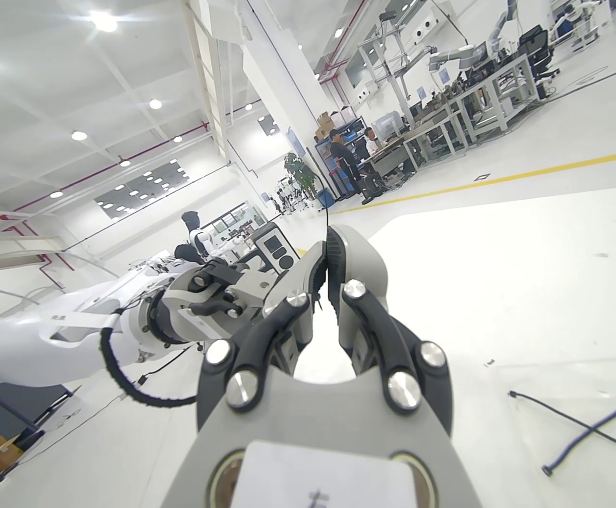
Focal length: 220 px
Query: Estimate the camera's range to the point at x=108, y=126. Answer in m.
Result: That's 4.767m.
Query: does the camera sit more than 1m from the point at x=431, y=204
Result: Yes.
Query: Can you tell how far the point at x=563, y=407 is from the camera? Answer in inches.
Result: The depth is 7.2in.
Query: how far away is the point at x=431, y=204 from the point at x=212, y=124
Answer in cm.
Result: 677.3cm or so.
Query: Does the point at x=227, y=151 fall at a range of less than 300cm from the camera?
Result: No.
